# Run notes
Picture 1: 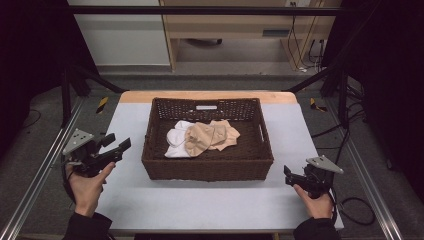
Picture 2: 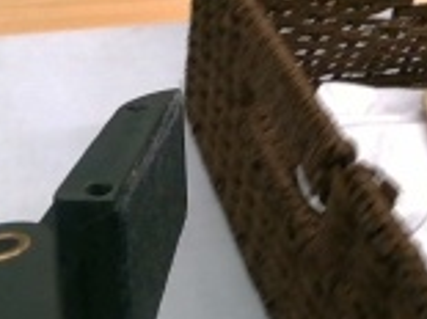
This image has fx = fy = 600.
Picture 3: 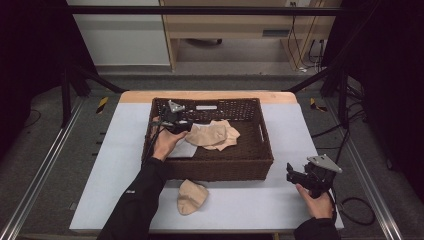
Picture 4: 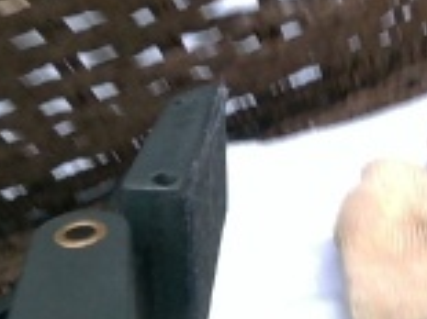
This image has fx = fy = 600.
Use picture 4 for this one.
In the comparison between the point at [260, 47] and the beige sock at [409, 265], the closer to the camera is the beige sock at [409, 265].
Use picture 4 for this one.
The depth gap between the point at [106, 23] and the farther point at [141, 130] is four centimetres.
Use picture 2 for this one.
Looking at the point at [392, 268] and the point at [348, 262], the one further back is the point at [348, 262].
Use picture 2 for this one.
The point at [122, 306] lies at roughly eight centimetres from the camera.
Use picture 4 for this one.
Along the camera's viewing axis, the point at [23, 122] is seventeen centimetres out.
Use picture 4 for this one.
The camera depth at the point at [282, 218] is seventeen centimetres.
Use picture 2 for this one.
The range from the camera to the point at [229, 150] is thirty centimetres.
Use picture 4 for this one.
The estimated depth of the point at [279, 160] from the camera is eighteen centimetres.
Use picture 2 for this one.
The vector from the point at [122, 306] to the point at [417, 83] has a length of thirty-eight centimetres.
